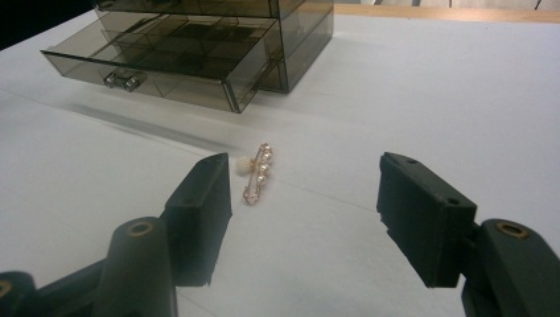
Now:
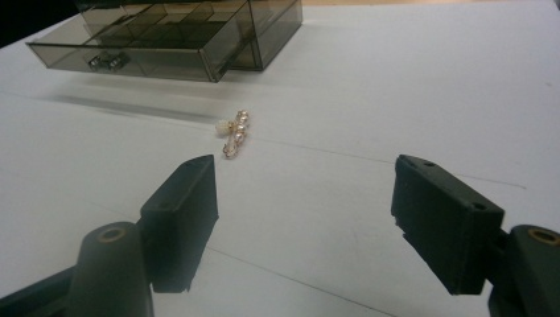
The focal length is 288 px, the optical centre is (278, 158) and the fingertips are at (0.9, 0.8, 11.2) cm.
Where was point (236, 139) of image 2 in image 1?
[258, 182]
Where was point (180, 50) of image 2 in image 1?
[201, 79]
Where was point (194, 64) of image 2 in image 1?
[216, 92]
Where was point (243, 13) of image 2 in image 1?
[273, 35]
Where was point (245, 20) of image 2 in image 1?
[273, 40]
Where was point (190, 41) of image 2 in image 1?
[212, 58]
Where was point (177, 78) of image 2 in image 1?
[196, 103]
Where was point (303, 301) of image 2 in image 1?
out of view
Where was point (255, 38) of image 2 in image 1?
[283, 60]
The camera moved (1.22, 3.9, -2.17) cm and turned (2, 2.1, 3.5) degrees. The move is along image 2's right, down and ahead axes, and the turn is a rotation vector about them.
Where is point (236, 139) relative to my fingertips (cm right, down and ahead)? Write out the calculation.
Match in image 1: (258, 182)
Lens distortion: small
Corrected for the turn = (258, 182) rotated by (-2, -2.1, -3.5) degrees = (249, 194)
Parallax in y = 194 − 139 = 55 px
Pixels from centre = 194 − 158 = 36 px
Depth = (focal length × move down − pixels from centre × move ahead) ÷ parallax = (288 × 3.9 − 36 × (-2.17)) ÷ 55 = (1123.2 − (-78.12)) ÷ 55 = 1201.32 ÷ 55 = 21.8 cm
Right of the camera = (x − centre x) × depth ÷ focal length = (236 − 278) × 21.8 ÷ 288 = -3.2 cm
Down from the camera = (y − centre y) × depth ÷ focal length = (139 − 158) × 21.8 ÷ 288 = -1.4 cm
From the fingertips = (right, down, depth) − fingertips = (-3.2, -1.4, 21.8) − (0.9, 0.8, 11.2) = (-4.1, -2.2, 10.6) cm
Is that point where the fingertips would close? no
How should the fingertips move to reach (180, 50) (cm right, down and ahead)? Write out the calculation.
Match in image 1: (201, 79)
Lens distortion: small
Corrected for the turn = (201, 79) rotated by (-2, -2.1, -3.5) degrees = (186, 94)
Parallax in y = 94 − 50 = 44 px
Pixels from centre = 94 − 158 = -64 px
Depth = (focal length × move down − pixels from centre × move ahead) ÷ parallax = (288 × 3.9 − (-64) × (-2.17)) ÷ 44 = (1123.2 − 138.88) ÷ 44 = 984.32 ÷ 44 = 22.4 cm
Right of the camera = (x − centre x) × depth ÷ focal length = (180 − 278) × 22.4 ÷ 288 = -7.6 cm
Down from the camera = (y − centre y) × depth ÷ focal length = (50 − 158) × 22.4 ÷ 288 = -8.4 cm
From the fingertips = (right, down, depth) − fingertips = (-7.6, -8.4, 22.4) − (0.9, 0.8, 11.2) = (-8.5, -9.2, 11.2) cm
Is that point where the fingertips would close? no
